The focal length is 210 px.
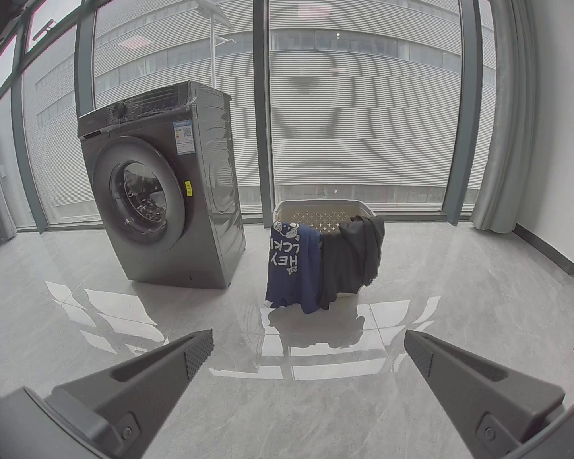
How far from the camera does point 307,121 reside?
1.283m

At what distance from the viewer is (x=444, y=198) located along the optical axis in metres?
1.464

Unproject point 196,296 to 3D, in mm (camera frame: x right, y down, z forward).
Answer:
(-418, 304, 889)

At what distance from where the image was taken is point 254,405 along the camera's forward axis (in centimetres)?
47.8

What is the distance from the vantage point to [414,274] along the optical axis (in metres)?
0.925

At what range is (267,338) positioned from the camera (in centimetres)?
68.7

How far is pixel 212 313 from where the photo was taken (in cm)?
79.6

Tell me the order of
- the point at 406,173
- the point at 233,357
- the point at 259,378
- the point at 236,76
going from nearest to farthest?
the point at 259,378 < the point at 233,357 < the point at 236,76 < the point at 406,173

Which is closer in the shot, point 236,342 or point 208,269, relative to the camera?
point 236,342

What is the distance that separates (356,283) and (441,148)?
1361mm

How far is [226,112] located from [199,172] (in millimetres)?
391

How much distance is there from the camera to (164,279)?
91.1 cm

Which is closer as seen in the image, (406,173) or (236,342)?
(236,342)

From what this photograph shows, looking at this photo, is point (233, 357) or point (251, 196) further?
point (251, 196)

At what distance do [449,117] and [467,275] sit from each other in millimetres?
1182

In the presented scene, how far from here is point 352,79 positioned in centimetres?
113.2

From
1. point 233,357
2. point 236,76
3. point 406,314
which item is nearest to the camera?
point 233,357

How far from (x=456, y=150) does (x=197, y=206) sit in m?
1.813

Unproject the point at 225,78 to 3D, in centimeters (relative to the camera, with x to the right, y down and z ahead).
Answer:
(-40.9, -97.0, 113.7)

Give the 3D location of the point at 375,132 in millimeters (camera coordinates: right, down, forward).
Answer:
(610, -679, 1286)

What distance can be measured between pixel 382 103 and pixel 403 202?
0.783 m

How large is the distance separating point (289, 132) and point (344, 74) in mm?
540

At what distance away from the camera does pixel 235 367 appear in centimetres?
58.8
